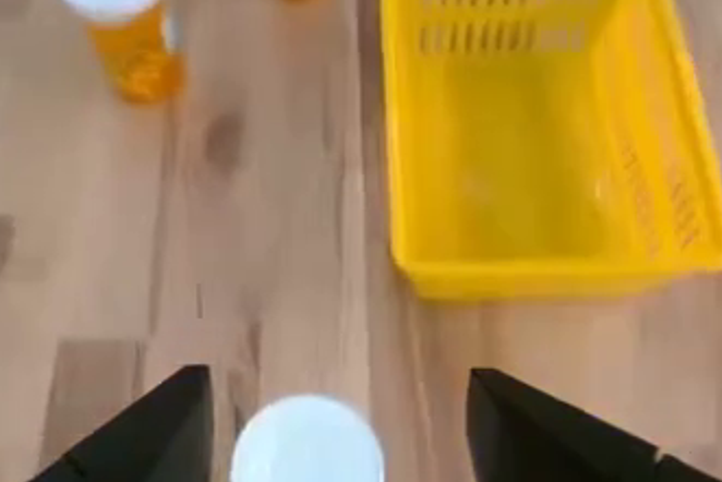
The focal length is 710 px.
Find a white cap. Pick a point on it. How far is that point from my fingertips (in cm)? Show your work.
Where the fingertips would meet: pixel (352, 392), depth ≈ 10.9 cm
White cap: pixel (306, 454), depth ≈ 20.4 cm
Ahead = object depth - fingertip depth = 20.4 - 10.9 = 9.5 cm
Right of the fingertips ≈ -0.4 cm
Down from the fingertips ≈ 3.4 cm
Straight-line distance = √(ahead² + right² + down²) = √(9.5² + (-0.4)² + 3.4²) = 10.1 cm
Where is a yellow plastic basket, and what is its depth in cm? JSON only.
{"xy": [559, 190], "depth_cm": 30.6}
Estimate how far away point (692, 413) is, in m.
0.26
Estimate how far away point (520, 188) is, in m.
0.31
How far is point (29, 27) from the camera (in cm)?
38.5
